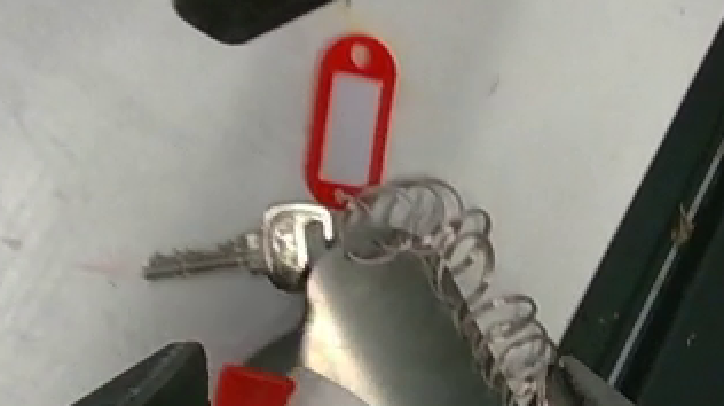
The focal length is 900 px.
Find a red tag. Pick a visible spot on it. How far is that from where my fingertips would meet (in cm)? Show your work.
Where the fingertips would meet: at (370, 371), depth ≈ 14.9 cm
Red tag: at (351, 97), depth ≈ 25.2 cm
Forward = object depth - fingertip depth = 25.2 - 14.9 = 10.3 cm
Right of the fingertips ≈ -0.9 cm
Down from the fingertips ≈ -6.4 cm
Straight-line distance = √(forward² + right² + down²) = √(10.3² + (-0.9)² + (-6.4)²) = 12.2 cm
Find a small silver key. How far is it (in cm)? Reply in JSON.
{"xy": [296, 232], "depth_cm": 24.7}
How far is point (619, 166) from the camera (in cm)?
27.6
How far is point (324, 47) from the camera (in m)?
0.250
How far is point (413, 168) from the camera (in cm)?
25.8
